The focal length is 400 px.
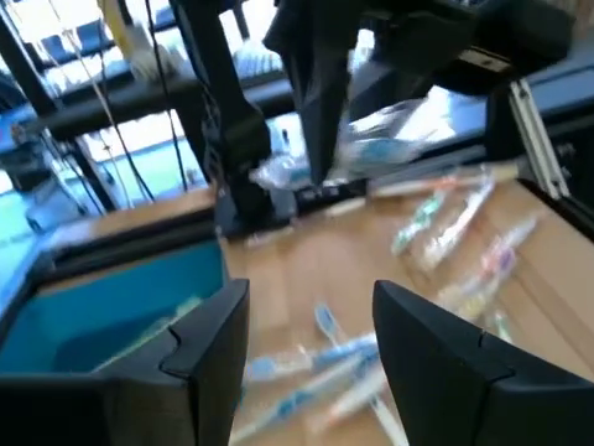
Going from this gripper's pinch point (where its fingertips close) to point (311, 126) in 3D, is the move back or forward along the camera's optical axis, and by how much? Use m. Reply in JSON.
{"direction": "forward", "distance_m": 0.071}

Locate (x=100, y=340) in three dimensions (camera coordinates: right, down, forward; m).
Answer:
(-0.243, 0.145, 0.479)

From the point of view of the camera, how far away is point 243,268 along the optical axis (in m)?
0.53

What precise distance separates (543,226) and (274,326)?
0.33 meters

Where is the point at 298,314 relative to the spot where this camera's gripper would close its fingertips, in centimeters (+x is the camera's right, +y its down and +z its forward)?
(-0.2, 8.0, 33.3)

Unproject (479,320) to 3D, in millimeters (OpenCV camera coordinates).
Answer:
(170, 91, 383)

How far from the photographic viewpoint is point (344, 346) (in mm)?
384

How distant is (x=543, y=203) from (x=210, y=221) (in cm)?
45.0

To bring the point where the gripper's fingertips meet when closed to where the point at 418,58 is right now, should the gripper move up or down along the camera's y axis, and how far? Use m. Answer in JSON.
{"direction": "up", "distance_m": 0.094}

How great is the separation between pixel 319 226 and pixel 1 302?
2.32m

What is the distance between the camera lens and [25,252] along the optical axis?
8.194ft

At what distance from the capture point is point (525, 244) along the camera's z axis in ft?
1.48

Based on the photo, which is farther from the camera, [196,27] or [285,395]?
[196,27]

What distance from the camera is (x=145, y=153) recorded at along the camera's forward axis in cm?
306.1

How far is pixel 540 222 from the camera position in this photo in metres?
0.47

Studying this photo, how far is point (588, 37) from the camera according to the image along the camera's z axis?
2.95m

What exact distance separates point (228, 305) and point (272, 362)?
12.76 inches

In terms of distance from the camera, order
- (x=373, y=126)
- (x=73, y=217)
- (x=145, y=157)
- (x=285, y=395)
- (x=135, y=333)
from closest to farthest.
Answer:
(x=373, y=126)
(x=285, y=395)
(x=135, y=333)
(x=73, y=217)
(x=145, y=157)

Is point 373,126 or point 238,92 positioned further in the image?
point 238,92

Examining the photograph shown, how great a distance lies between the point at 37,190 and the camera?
304.8 cm

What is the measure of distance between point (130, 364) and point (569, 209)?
53.4cm

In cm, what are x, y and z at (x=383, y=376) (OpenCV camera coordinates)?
(7.3, 13.0, 34.4)

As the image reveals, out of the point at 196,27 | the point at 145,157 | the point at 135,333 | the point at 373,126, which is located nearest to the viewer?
the point at 373,126

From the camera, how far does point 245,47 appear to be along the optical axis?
1.17 meters

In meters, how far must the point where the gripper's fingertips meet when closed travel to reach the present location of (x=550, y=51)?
0.17

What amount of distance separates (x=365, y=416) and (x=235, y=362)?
0.960ft

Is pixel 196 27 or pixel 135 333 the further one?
pixel 135 333
